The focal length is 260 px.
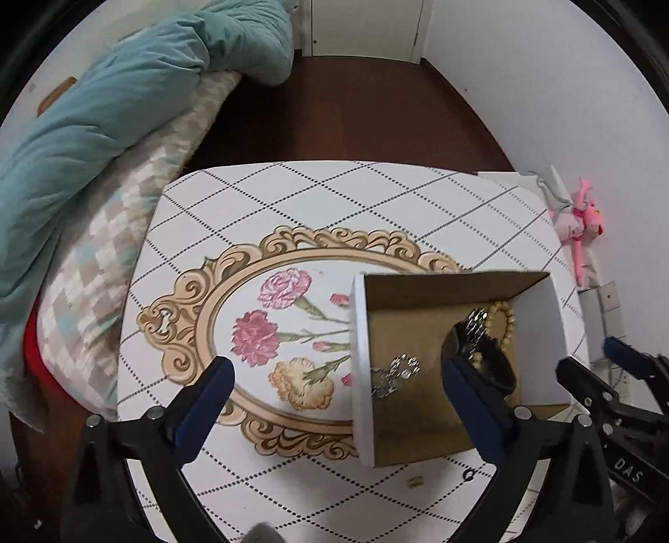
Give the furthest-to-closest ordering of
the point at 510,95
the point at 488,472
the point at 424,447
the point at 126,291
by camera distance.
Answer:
the point at 510,95 > the point at 126,291 > the point at 488,472 > the point at 424,447

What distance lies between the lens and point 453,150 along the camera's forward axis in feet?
3.20

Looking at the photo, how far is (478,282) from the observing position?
0.18 metres

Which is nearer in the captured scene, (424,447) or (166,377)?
(424,447)

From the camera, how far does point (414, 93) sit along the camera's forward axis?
3.844ft

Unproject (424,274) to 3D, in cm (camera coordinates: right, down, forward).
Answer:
(5.7, -0.6, 16.2)

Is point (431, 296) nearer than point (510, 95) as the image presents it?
Yes

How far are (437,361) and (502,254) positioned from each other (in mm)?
155

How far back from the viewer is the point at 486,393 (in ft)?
0.25

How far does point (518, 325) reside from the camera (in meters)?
0.21

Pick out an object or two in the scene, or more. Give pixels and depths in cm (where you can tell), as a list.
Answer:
- silver chain (395, 374)
- table (334, 200): 26.7 cm
- teal duvet (104, 104)
- silver band (476, 321)
- beige bead string (504, 321)

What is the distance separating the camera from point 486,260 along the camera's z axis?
249 millimetres

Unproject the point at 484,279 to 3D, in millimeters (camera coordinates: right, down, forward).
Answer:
(113, -4, 175)

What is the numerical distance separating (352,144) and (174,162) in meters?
0.80

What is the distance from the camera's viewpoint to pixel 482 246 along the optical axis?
25.6cm

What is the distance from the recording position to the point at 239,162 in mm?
880

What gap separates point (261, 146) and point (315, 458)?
107.1 centimetres

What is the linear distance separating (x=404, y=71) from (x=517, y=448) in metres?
2.08
